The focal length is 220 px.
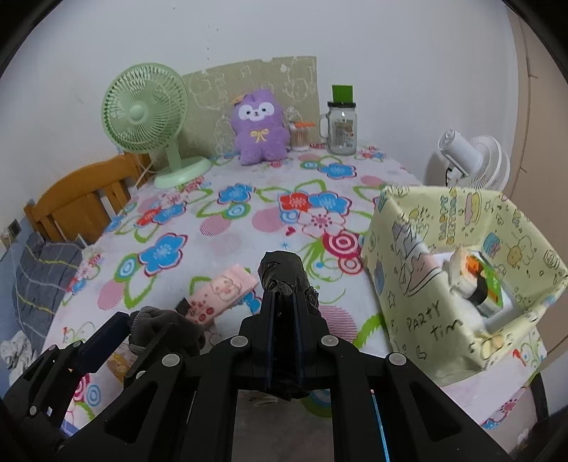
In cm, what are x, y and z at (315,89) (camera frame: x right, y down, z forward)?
(9.7, -44.7, 51.7)

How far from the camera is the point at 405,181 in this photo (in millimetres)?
390

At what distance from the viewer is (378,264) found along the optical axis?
0.622 ft

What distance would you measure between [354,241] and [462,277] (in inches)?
5.68

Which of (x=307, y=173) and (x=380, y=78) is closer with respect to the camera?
(x=307, y=173)

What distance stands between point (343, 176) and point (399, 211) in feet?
0.98

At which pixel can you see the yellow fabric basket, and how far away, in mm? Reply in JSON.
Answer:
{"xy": [419, 284], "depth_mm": 114}

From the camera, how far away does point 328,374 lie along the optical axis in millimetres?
65

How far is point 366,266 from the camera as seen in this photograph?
0.22m

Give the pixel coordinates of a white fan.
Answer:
(472, 159)

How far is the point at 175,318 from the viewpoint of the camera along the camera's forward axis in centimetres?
12.2

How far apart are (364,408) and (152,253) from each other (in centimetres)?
33.5

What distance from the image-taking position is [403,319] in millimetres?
134

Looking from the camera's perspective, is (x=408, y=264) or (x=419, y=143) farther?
(x=419, y=143)

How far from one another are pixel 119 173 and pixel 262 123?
0.52 m

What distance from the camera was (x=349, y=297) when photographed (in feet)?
0.69

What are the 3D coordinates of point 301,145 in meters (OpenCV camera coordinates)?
(0.052, -0.269, 0.558)

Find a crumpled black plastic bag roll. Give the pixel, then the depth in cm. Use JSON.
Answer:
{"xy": [284, 275], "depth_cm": 13.9}

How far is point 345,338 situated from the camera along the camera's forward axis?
0.18 meters

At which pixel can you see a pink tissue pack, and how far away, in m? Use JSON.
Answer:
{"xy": [222, 295], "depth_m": 0.215}

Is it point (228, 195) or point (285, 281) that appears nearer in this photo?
point (285, 281)
